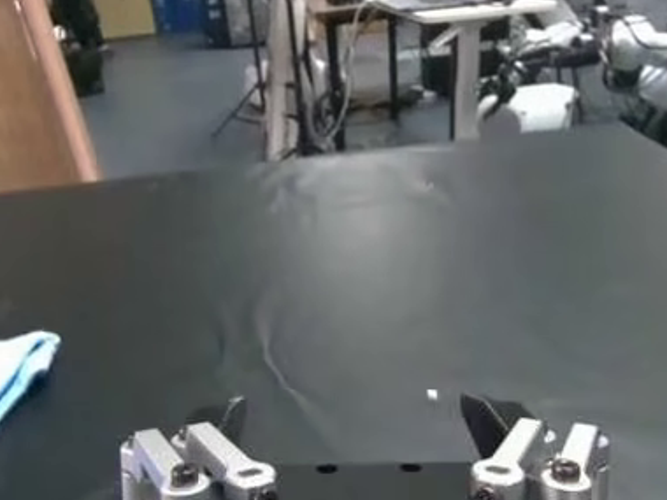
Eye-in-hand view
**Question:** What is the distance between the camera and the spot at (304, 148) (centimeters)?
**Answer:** Estimated at 234 cm.

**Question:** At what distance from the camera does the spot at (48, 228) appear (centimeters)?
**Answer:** Looks like 53 cm.

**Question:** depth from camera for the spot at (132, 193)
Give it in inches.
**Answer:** Roughly 23 in from the viewpoint.

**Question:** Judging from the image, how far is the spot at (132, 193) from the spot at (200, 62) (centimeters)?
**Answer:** Somewhere around 511 cm.

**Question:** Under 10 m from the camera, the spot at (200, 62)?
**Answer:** Yes

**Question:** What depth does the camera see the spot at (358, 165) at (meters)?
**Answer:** I'd say 0.60 m.

